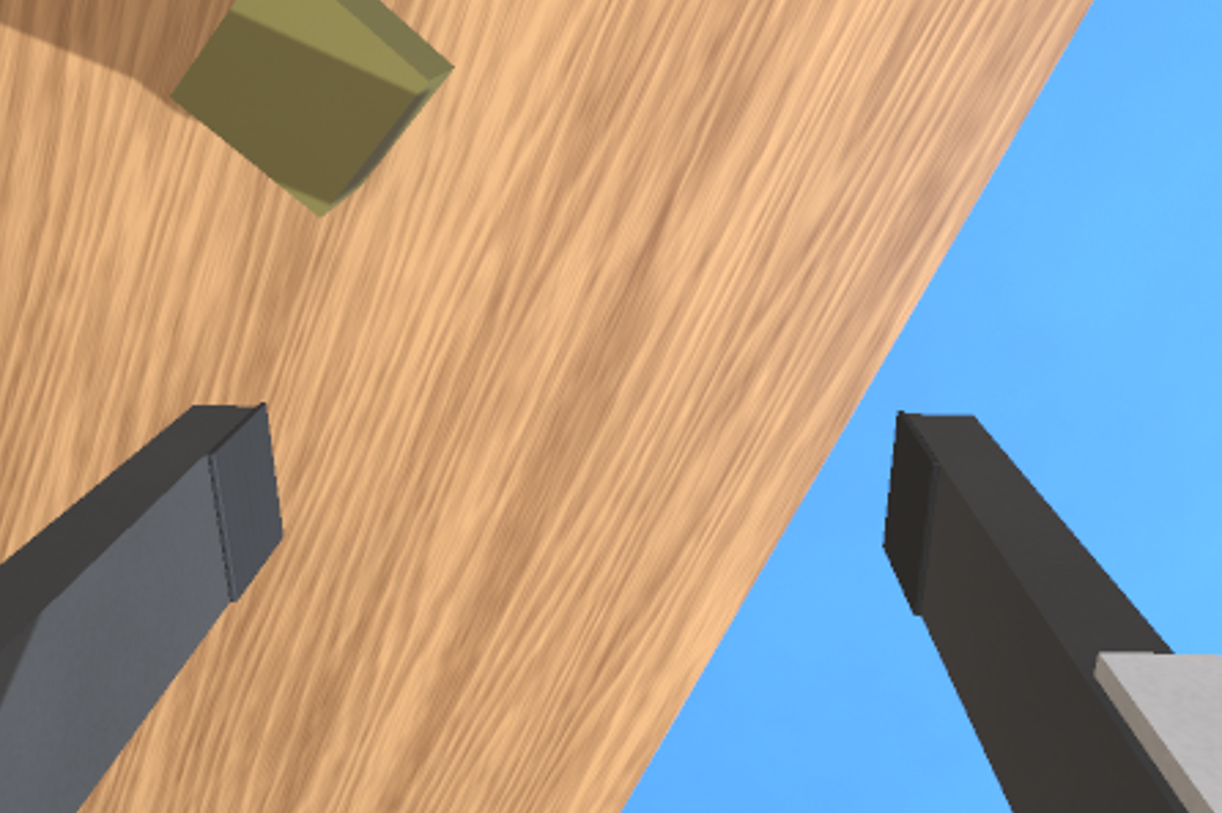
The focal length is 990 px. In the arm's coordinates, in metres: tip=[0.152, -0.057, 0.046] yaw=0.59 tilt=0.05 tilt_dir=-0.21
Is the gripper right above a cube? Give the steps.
Cube: at (310, 78)
Going straight down, the gripper lands at: (590, 297)
Error right in the picture ≈ -0.053 m
Error up in the picture ≈ 0.054 m
Picture right, in the arm's axes = (cos(yaw), sin(yaw)) = (cos(0.59), sin(0.59)) = (0.831, 0.556)
Picture up, in the arm's axes = (-sin(yaw), cos(yaw)) = (-0.556, 0.831)
Move = error right · picture right + error up · picture up = -0.053 · (0.831, 0.556) + 0.054 · (-0.556, 0.831) = (-0.074, 0.015) m
Goal = tip + move = (0.152, -0.057) + (-0.074, 0.015) = (0.078, -0.042) m
Length of the move = √((-0.074)² + 0.015²) = 0.076 m
Lined up (within 0.02 m)? 0.076 ≥ 0.02, so no
